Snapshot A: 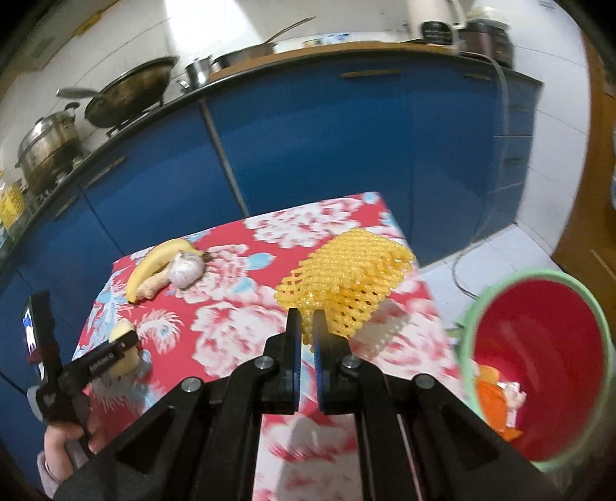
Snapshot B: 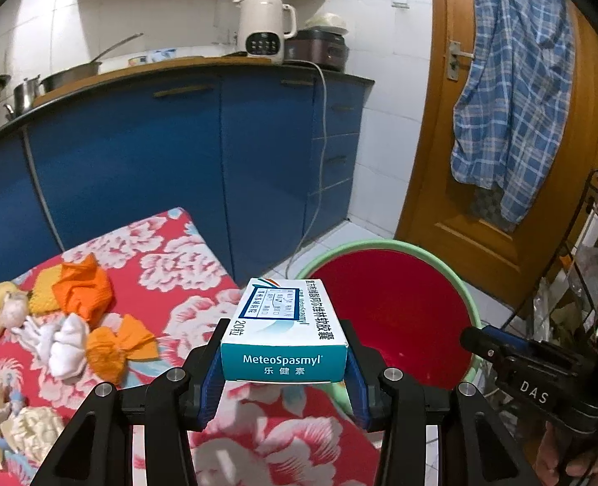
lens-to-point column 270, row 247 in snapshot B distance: 0.986 m
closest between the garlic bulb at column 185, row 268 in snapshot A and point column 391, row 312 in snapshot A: Point column 391, row 312 in snapshot A
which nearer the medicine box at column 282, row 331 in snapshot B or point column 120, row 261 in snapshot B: The medicine box at column 282, row 331 in snapshot B
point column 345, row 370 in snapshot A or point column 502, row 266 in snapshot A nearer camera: Point column 345, row 370 in snapshot A
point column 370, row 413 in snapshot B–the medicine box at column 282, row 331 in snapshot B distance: 0.048 m
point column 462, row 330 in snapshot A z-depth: 0.205 m
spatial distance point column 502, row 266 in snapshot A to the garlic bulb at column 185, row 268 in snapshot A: 1.130 m
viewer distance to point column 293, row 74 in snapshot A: 0.378 m
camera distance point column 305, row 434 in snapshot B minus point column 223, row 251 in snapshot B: -0.652 m
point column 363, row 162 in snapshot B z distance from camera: 1.218 m
